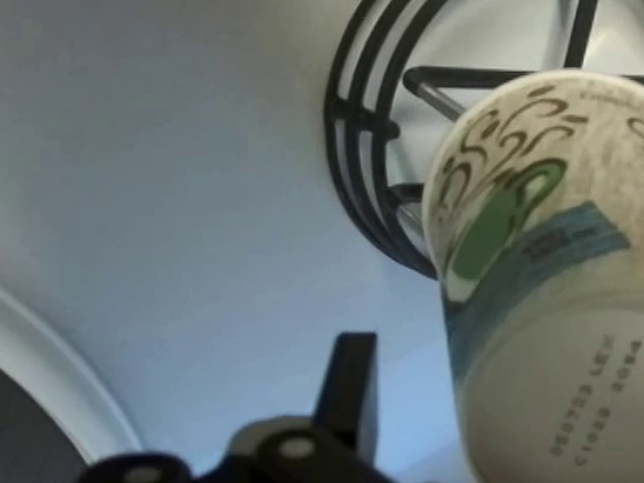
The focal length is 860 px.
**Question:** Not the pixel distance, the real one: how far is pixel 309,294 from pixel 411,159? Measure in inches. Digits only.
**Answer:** 2.8

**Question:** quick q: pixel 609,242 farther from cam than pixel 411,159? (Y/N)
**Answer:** N.

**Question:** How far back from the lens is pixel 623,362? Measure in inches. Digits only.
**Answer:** 6.0

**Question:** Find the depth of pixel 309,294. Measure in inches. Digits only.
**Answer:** 14.3

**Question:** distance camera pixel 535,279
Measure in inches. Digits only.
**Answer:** 6.4

